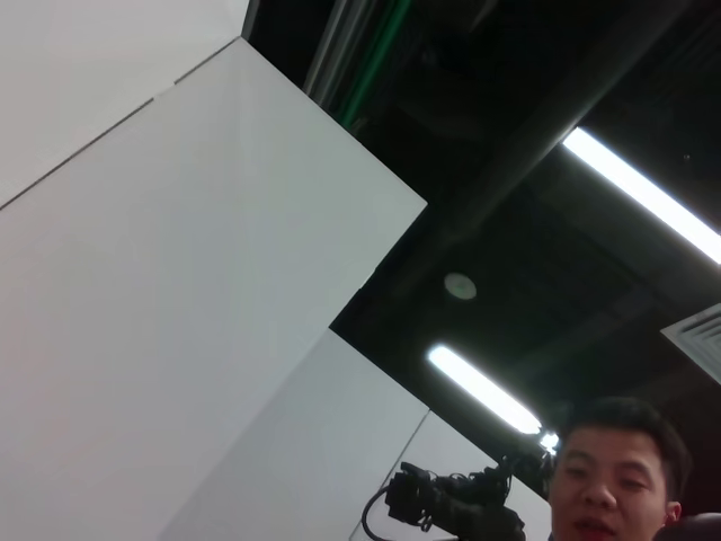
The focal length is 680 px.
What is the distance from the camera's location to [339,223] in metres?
0.991

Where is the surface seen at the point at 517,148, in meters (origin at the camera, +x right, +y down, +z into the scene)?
(0.621, -0.476, 2.602)

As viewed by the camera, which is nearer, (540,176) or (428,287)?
(540,176)

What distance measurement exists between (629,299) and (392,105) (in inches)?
56.42

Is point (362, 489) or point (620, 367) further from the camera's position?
point (620, 367)

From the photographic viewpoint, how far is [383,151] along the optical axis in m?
3.319

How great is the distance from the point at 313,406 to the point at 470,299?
2683mm

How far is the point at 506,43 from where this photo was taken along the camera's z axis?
2656 mm

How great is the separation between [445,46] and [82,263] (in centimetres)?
232.0

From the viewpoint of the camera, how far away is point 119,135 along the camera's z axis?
2.957ft

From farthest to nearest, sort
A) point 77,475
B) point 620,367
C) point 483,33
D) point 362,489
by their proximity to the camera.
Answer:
point 620,367 → point 483,33 → point 362,489 → point 77,475

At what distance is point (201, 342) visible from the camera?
83.6 centimetres

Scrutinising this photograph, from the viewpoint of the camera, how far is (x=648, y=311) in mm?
3218

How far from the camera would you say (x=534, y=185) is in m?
3.130

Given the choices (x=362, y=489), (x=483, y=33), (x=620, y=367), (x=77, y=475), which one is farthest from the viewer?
(x=620, y=367)

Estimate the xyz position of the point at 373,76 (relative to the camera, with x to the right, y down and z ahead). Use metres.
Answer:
(0.077, -0.754, 2.618)

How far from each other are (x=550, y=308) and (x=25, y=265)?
10.529 feet

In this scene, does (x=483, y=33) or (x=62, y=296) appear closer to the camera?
(x=62, y=296)

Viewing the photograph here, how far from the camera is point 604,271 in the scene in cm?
322.4

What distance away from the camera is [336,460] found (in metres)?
1.470

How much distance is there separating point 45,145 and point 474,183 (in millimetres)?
2289

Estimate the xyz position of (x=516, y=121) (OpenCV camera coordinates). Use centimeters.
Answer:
(67.4, -63.2, 284.3)

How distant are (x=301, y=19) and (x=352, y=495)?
1947mm
